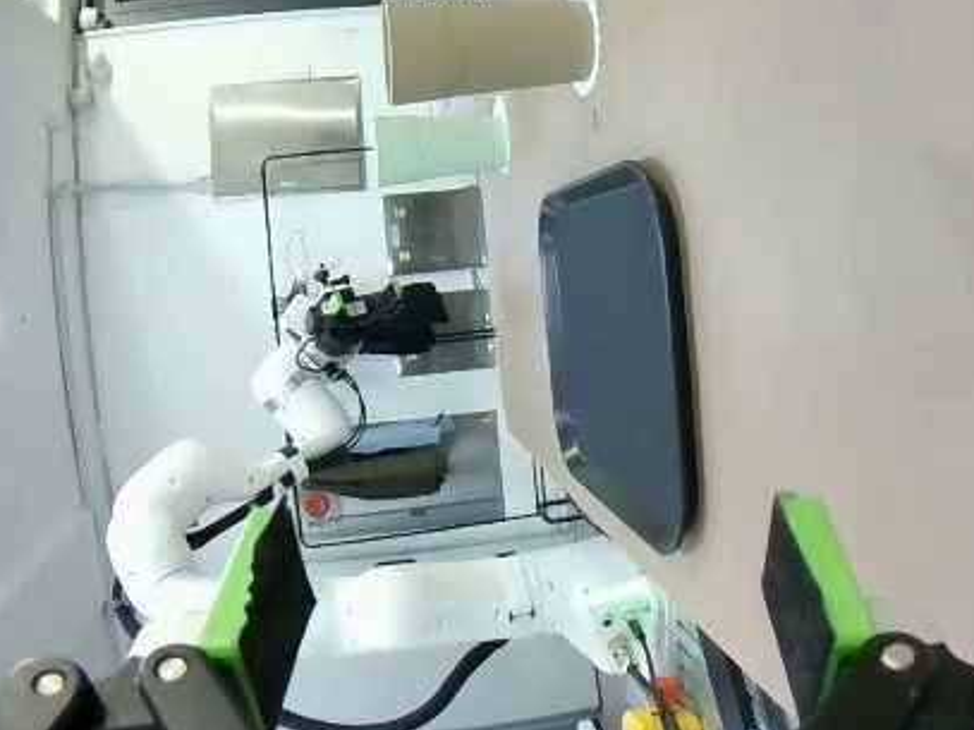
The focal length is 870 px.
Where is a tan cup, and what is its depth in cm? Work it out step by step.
Pixel: (451, 46)
Endpoints: (489, 1), (489, 92)
Apparent size = 92 - 1 = 91 px
True size ≈ 7.1 cm
Distance from the camera = focal length * true size / apparent size = 870 * 7.1 / 91 = 67.9 cm
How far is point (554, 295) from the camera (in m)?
0.830
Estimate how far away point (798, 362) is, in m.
0.392
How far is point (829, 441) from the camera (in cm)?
36.8
